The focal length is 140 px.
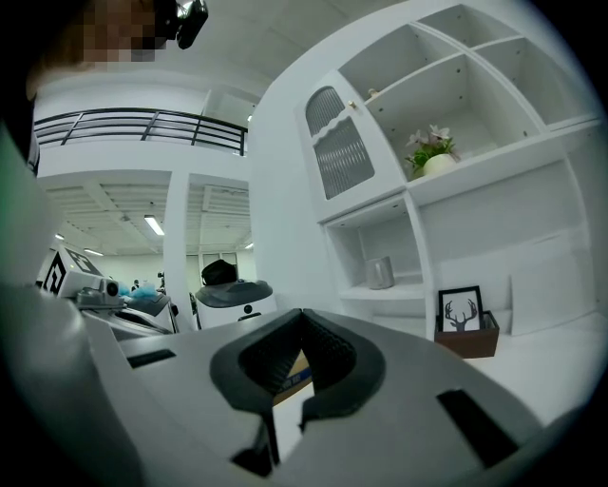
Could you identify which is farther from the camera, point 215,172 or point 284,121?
point 215,172

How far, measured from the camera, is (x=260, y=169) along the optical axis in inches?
61.13

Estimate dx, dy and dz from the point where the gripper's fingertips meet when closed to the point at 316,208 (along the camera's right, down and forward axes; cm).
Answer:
(5.0, -16.7, 39.4)

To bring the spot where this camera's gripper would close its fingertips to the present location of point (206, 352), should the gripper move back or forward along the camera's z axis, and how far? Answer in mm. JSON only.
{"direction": "back", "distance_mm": 65}

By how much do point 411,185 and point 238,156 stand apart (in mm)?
2280

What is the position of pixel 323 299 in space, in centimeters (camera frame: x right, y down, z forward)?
(11.4, 35.3, 83.1)

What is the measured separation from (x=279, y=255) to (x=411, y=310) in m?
1.000

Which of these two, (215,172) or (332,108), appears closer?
(332,108)

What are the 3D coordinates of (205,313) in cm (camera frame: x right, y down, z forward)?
(-58.3, 42.7, 69.3)

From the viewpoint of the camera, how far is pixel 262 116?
164.1cm

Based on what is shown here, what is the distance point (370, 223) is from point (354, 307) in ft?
1.092

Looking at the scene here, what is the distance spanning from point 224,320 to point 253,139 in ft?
7.625

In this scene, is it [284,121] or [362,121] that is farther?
[284,121]

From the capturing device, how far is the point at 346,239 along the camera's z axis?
0.549 metres

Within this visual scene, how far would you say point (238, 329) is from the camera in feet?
0.210

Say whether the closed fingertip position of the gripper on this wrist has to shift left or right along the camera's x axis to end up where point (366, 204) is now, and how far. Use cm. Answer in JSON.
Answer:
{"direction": "right", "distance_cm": 17.8}

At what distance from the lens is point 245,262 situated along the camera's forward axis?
5.509 metres

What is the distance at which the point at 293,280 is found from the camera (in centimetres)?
106.8

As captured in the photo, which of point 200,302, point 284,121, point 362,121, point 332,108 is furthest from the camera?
point 284,121

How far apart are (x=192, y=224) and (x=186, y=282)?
2461 mm

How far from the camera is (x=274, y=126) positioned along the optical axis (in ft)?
4.421

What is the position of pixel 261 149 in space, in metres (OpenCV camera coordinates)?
(-0.531, -1.125, 1.560)

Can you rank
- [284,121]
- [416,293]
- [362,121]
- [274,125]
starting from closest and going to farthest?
[416,293] < [362,121] < [284,121] < [274,125]

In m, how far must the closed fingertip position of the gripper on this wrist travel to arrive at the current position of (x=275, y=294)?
1.285

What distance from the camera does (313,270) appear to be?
902 mm

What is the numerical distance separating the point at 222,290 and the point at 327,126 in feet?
3.203

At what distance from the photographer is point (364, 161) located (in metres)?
0.361
